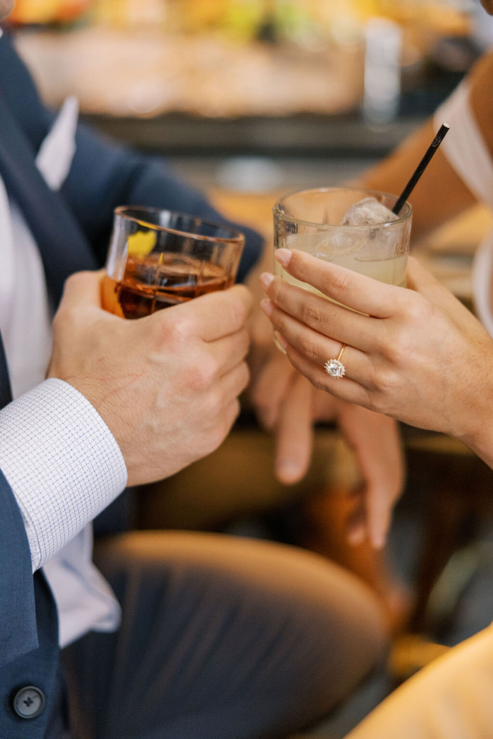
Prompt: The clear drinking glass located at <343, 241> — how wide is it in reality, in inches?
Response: 3 in

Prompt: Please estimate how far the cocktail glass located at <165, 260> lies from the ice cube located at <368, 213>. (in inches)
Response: About 5 in, straight-line.

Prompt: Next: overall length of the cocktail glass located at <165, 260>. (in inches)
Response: It's 4 in long.

